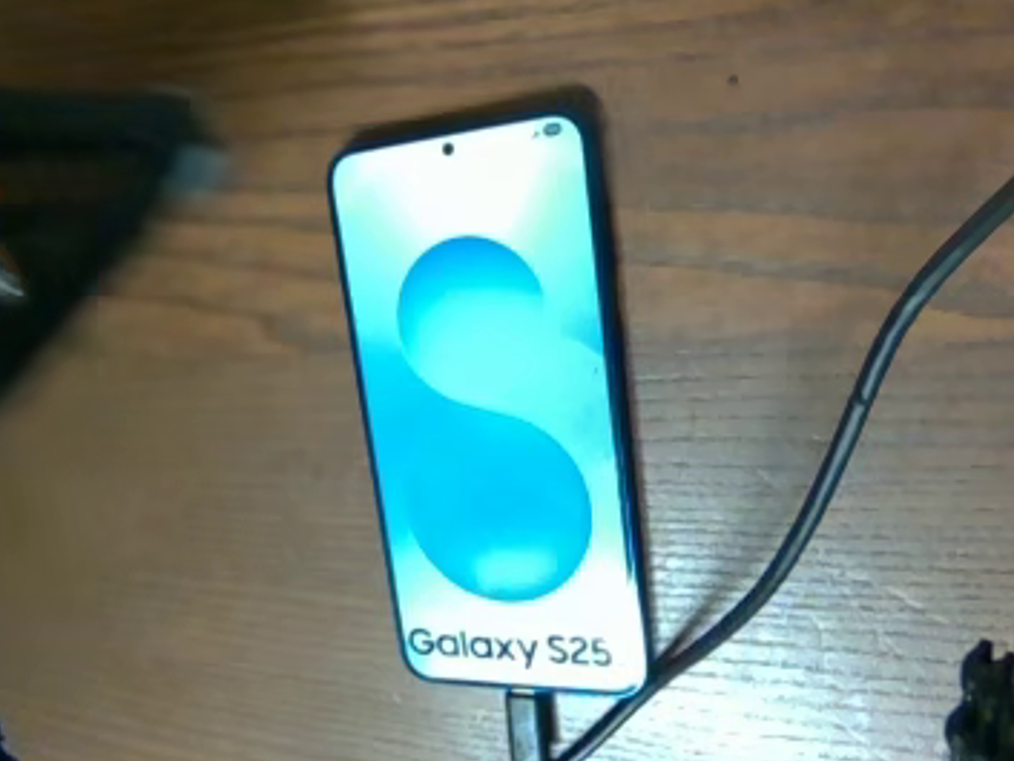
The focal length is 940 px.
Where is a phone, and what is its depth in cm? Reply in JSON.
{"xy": [469, 190], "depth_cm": 24.1}
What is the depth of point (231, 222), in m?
0.280
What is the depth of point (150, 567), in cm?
32.5
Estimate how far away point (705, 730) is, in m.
0.263
